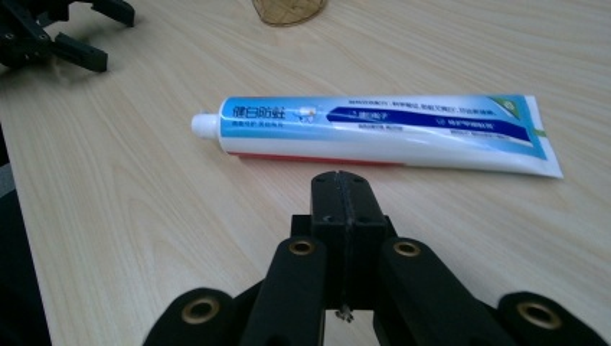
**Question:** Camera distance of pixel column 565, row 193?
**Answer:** 15.6 cm from the camera.

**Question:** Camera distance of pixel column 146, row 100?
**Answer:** 27.3 cm from the camera.

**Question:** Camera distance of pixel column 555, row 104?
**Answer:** 18.6 cm from the camera.

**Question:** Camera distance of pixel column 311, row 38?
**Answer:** 27.3 cm from the camera.

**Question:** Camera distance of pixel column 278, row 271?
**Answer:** 6.4 cm from the camera.

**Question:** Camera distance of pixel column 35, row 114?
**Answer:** 29.7 cm from the camera.

